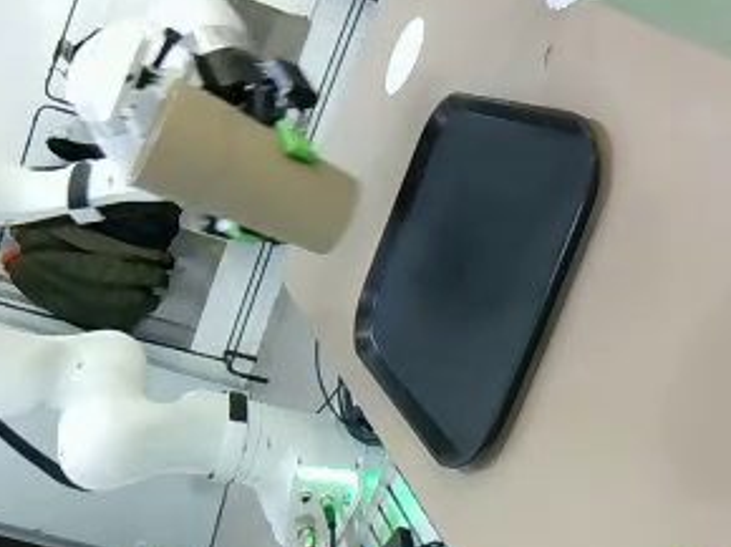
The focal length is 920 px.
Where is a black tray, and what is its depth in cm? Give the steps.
Position in the image: (470, 276)
Opposite edges: (411, 428), (531, 107)
Size in pixels = √((531 − 411)² + (428 − 107)²) = 343 px
Physical size ≈ 26.5 cm
Depth = focal length × physical size / size in pixels = 920 × 26.5 / 343 = 71.1 cm
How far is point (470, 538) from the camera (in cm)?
61.0
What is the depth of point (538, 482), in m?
0.553
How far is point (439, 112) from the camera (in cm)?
85.2
